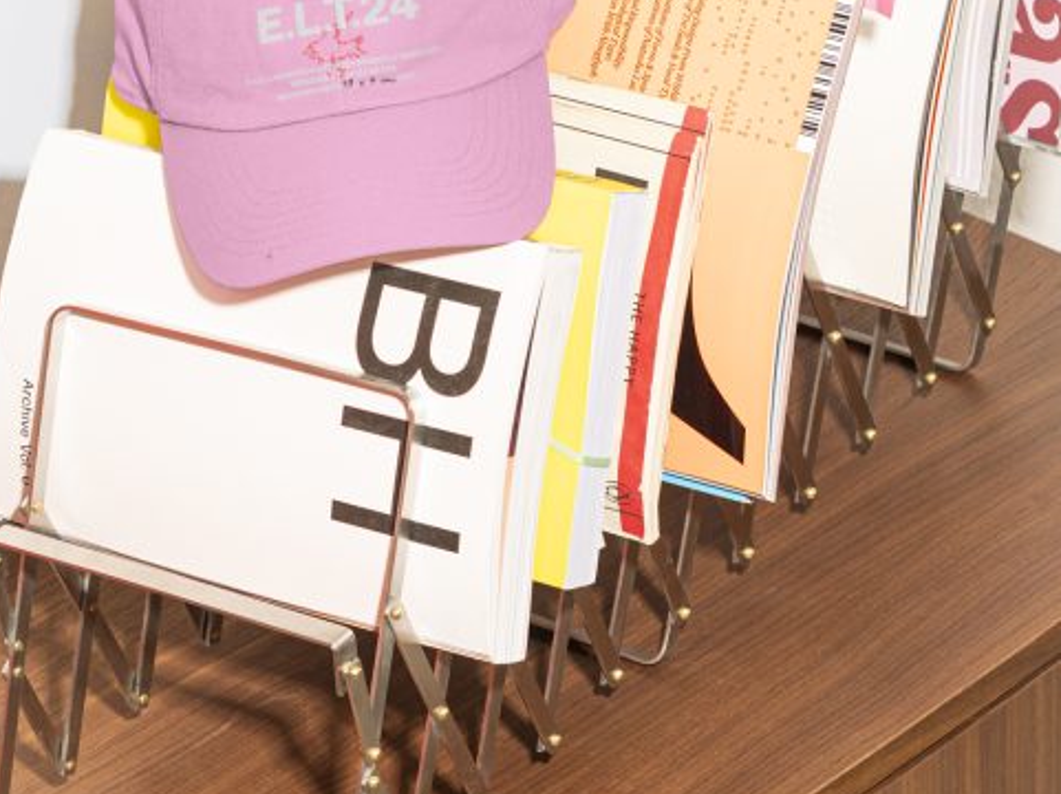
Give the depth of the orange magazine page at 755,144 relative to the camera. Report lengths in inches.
62.1 inches

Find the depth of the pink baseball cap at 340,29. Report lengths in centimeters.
146.5 centimeters

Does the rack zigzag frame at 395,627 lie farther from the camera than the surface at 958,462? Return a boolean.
false

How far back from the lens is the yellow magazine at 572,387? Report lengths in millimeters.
1483 millimeters

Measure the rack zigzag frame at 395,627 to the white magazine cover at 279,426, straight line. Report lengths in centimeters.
9.1 centimeters

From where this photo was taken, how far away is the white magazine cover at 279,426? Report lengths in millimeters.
1454 millimeters

